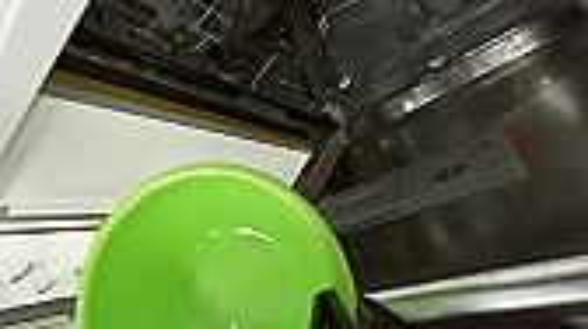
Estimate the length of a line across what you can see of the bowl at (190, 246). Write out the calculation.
True size ≈ 11.4 cm
Edges: (92, 246), (341, 246)
Size in pixels = 341 − 92 = 249 px
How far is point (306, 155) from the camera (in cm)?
74.4
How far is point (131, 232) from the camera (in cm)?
15.2
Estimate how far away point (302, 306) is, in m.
0.154
